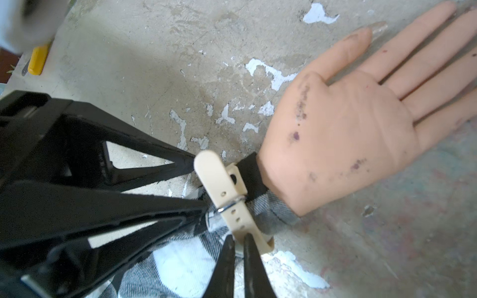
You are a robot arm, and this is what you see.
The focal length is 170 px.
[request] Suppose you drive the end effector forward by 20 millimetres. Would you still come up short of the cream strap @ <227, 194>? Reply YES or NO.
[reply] NO
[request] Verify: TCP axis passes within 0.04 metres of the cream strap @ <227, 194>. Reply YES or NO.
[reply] YES
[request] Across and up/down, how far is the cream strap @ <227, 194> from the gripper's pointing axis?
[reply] 6 millimetres left, then 27 millimetres up
